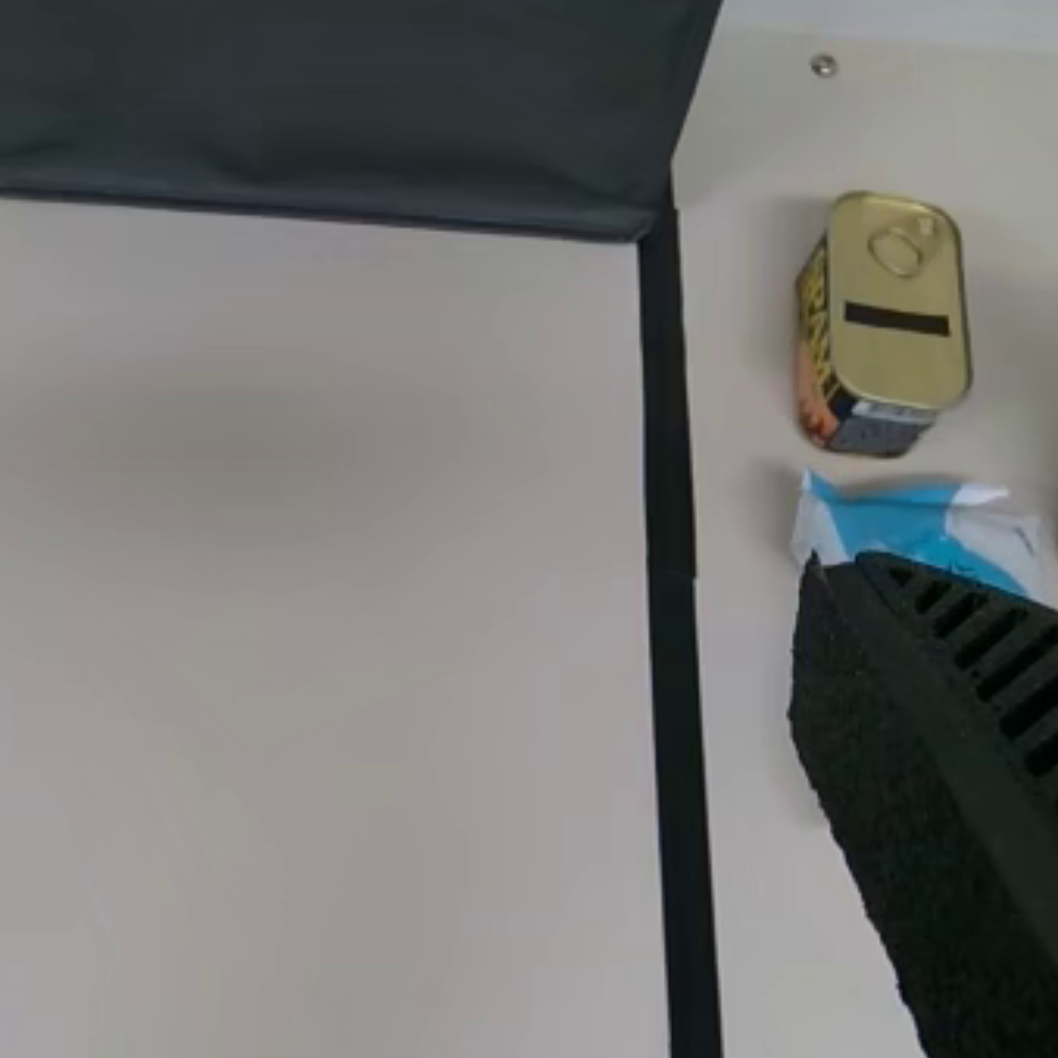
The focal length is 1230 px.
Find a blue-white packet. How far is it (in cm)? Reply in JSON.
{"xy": [956, 529], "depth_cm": 43.6}
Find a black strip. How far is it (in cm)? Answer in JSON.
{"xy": [666, 404], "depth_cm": 50.5}
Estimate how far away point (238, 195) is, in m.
0.524
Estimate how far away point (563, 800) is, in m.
0.432
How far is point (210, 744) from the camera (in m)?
0.432
